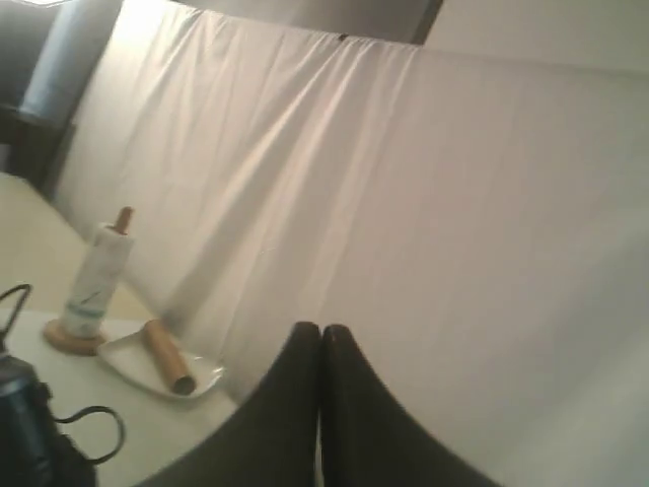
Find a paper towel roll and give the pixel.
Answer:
(96, 268)

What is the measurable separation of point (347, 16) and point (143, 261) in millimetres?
574

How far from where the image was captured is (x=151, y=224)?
0.960 m

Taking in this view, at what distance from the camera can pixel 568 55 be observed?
21.60 inches

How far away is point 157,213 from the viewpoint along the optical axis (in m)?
0.954

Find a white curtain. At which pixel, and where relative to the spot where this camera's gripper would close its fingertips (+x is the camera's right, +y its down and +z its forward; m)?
[456, 203], offset (0.155, -0.050, 0.458)

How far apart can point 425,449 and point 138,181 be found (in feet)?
3.391

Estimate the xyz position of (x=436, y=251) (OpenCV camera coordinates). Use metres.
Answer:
(0.132, 0.037, 0.582)

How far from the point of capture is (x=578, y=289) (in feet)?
1.586

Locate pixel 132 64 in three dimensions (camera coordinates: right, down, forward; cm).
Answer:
(-42.0, -34.0, 110.8)

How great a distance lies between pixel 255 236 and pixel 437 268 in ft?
1.021

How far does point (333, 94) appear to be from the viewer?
731 mm

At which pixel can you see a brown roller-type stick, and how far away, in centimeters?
[164,357], 70.2 centimeters

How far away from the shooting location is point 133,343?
2.424ft

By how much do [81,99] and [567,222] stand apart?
3.748 feet

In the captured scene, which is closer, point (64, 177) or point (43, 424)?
point (43, 424)

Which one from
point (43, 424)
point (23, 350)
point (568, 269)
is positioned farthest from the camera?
point (23, 350)

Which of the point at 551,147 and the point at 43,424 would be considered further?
the point at 551,147

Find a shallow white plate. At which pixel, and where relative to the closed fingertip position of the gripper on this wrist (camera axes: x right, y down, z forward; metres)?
(208, 378), offset (-0.166, 0.200, 0.608)

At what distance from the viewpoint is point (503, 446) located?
49.6cm

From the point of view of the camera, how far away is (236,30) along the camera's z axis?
902mm
